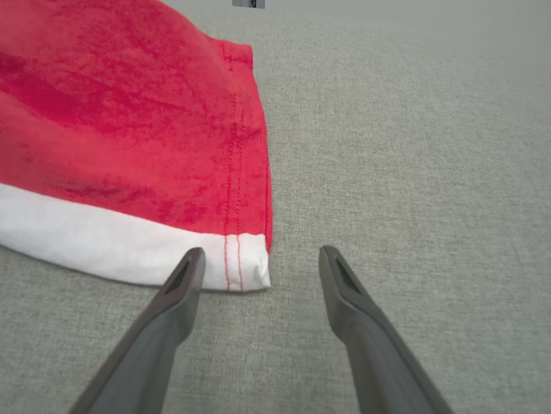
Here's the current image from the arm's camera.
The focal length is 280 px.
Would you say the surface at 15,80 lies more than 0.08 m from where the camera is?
Yes.
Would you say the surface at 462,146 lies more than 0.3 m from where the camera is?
No.
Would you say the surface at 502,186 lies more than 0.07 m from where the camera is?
Yes.
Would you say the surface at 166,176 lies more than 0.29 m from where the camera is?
No.
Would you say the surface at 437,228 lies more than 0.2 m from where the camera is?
No.
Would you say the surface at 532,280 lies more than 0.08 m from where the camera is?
Yes.
